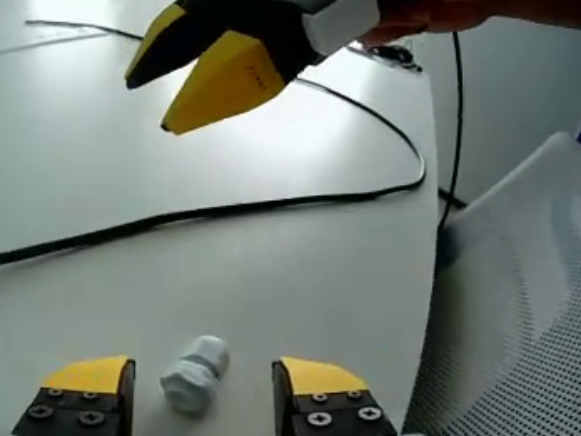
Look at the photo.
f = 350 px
When you look at this picture and think about how far things are from the camera, which would you say is nearer, point [209, 326] or point [323, 238]?
Answer: Point [209, 326]
When you look at this picture and think about how far things are from the camera, which would you say is nearer, point [242, 141] or point [244, 365]?
Answer: Point [244, 365]
When you look at this picture and think about how far things are from the camera, which would you say is nearer, point [446, 25] or point [378, 15]?
Answer: Point [378, 15]
Give me the range from the camera to point [32, 182]. Measure in cm.
Answer: 18.6cm
